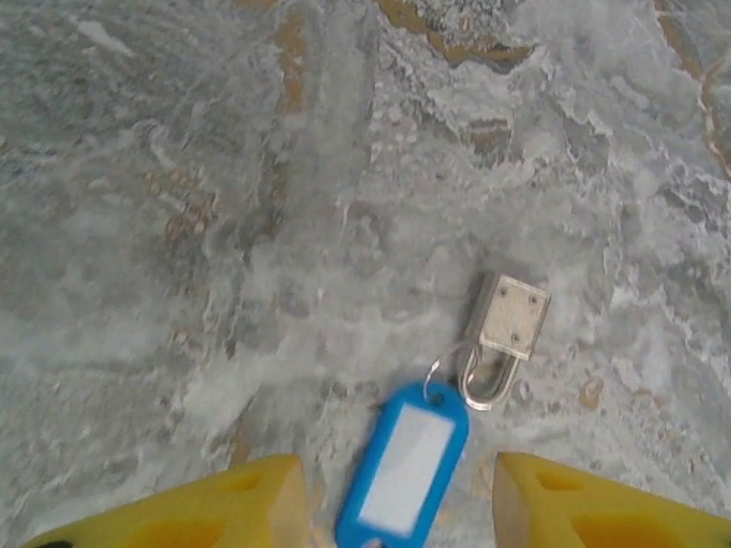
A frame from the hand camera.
Question: How far back from the lens is the small padlock at pixel (506,339)?
Answer: 14.0 centimeters

Question: Depth of the blue key tag at pixel (405,475) from the viewer?
Answer: 13.8 centimeters

Question: How long would a straight line from the small padlock at pixel (506,339) to the blue key tag at pixel (405,475) be?
Answer: 4.1 centimeters

Question: Determine whether point (321,112) or point (718,526) is closer to the camera.
Answer: Point (718,526)

Question: need distance point (557,384) to point (199,544)
Answer: 10.5 centimeters

Question: How much distance separates the camera from point (238,267)?
Answer: 13.1 centimeters

Question: At what distance from the camera does point (557,384) appear?
Answer: 15.0 centimeters

